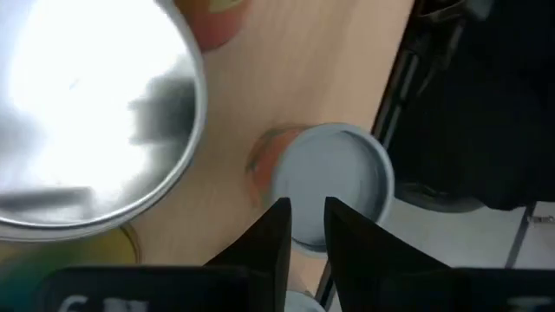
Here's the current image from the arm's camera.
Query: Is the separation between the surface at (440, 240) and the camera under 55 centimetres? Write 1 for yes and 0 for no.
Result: 0
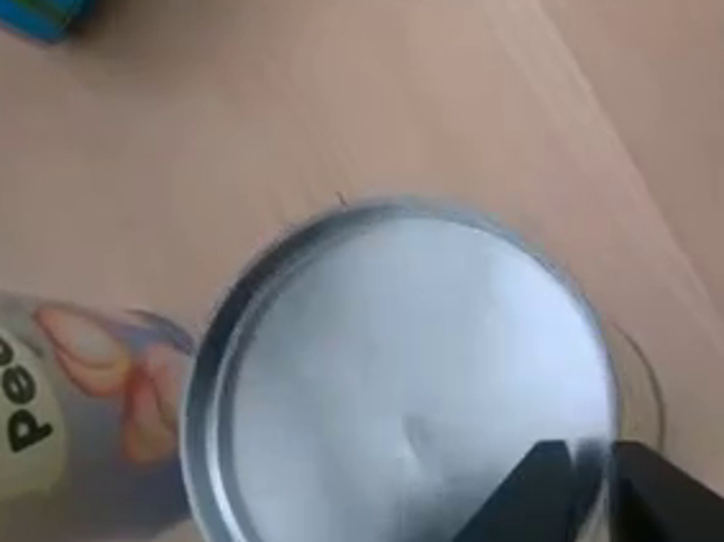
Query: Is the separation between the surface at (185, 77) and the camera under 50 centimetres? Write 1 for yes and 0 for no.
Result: 1
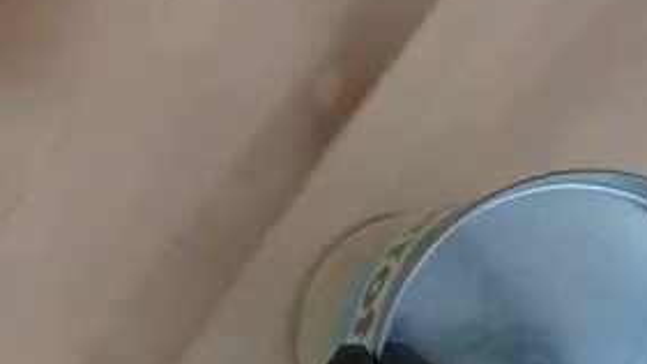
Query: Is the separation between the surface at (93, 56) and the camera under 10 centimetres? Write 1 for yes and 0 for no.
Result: 0
